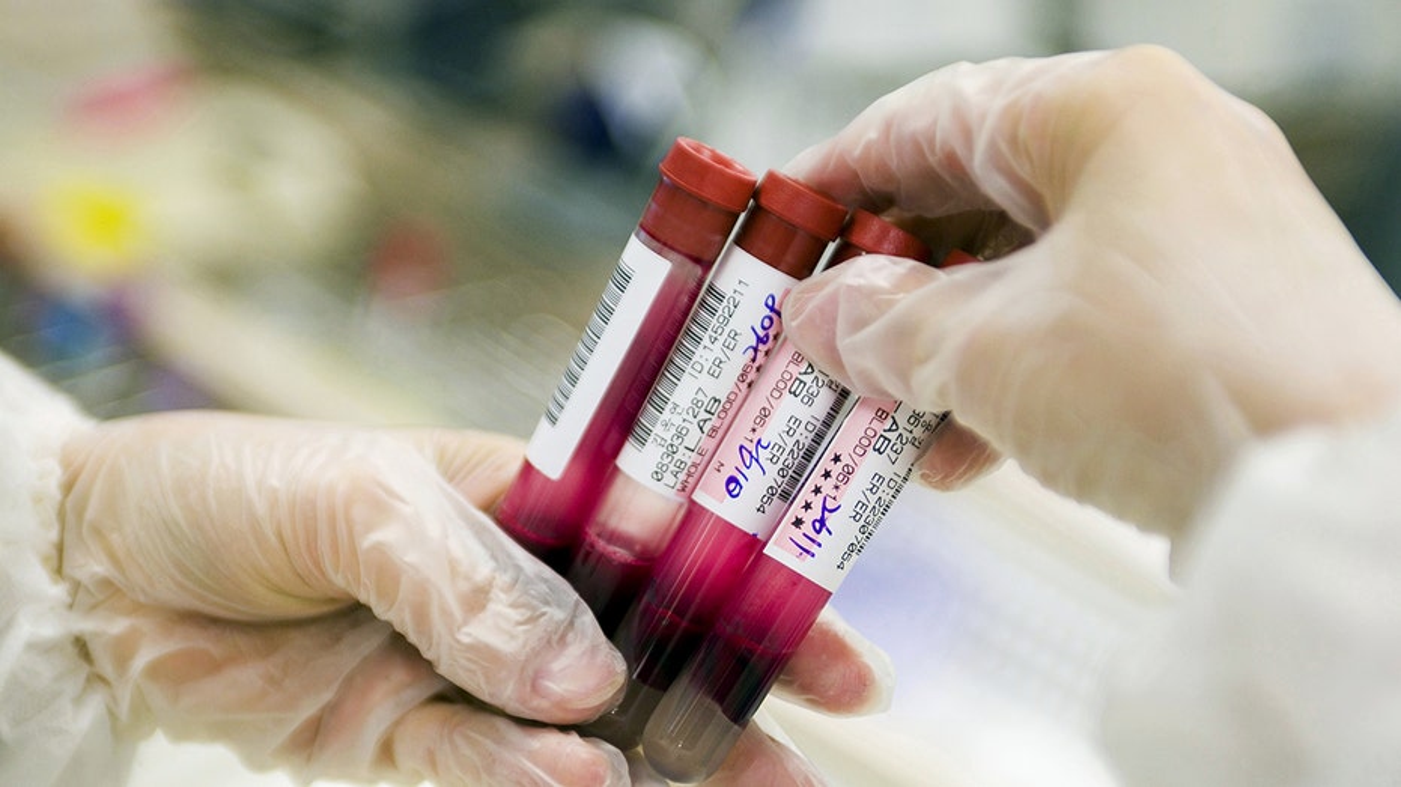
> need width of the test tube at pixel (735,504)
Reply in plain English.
The real-world width of the test tube at pixel (735,504) is close to 0.5 in.
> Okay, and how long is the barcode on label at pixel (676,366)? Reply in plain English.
Along its longest axis, the barcode on label at pixel (676,366) measures 1.1 in.
